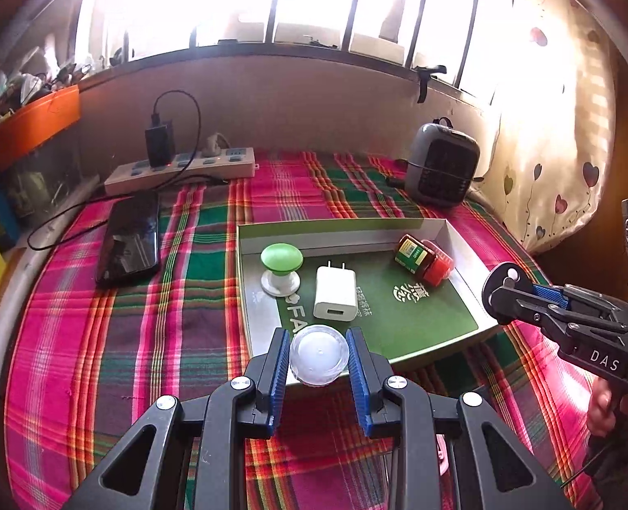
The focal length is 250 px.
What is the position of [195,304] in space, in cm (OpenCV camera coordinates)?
(-9.8, 3.9, 18.8)

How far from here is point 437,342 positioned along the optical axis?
19.0 cm

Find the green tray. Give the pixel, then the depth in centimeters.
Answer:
[459,242], 26.0 centimeters

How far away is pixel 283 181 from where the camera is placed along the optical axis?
363 mm

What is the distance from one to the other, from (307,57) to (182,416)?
507mm

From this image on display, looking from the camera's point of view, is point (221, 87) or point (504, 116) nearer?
point (221, 87)

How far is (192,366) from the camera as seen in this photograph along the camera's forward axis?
0.151 meters

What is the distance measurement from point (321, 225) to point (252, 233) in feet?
0.215

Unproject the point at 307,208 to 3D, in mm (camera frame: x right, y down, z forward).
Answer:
(-8, -60, 318)

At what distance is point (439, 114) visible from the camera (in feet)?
1.497

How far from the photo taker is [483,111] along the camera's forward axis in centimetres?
45.5

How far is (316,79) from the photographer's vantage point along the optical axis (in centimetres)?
38.2

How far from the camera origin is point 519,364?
176 millimetres

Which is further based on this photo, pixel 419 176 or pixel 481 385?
pixel 419 176

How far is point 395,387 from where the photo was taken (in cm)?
7.1

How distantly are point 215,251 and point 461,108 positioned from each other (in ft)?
1.991

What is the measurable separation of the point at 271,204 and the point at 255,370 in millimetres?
255

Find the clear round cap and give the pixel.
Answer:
(319,354)

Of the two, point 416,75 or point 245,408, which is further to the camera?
point 416,75
